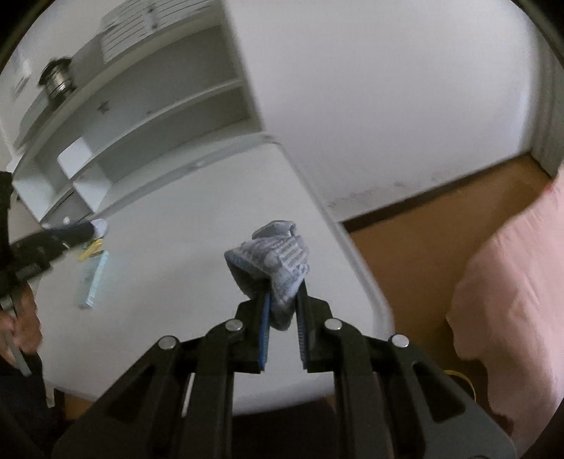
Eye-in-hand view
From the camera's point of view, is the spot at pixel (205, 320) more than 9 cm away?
yes
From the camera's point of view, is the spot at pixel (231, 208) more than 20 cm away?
yes
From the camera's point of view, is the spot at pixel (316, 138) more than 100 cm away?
no
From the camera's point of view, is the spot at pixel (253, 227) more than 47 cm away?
no
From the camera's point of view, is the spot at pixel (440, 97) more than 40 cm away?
yes
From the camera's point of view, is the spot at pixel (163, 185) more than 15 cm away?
yes
